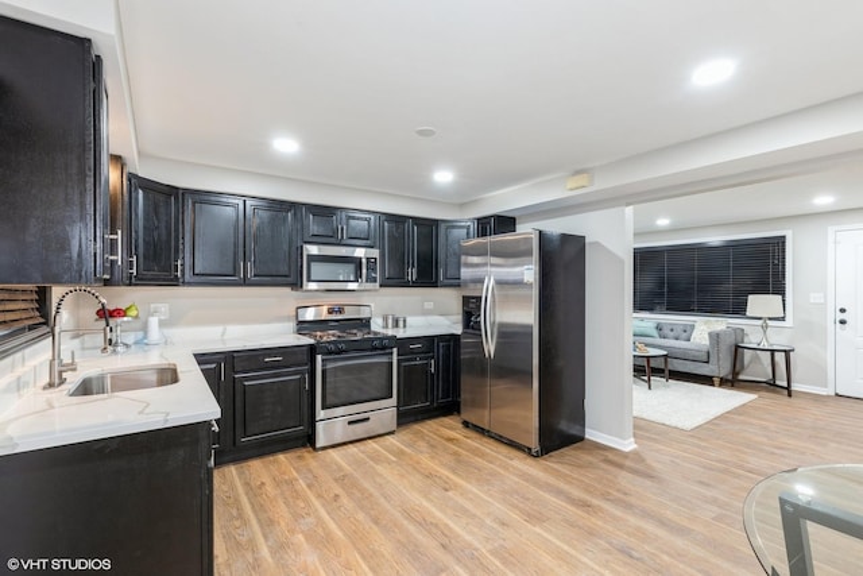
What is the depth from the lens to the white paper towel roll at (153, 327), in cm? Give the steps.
Edge pixels: (153, 315), (153, 344)
True size across the view ~ 22.6 cm
Size in the image = 344 - 315 = 29 px
Focal length ~ 410 px
Distance from the camera = focal length * true size / size in the image = 410 * 22.6 / 29 = 319.5 cm
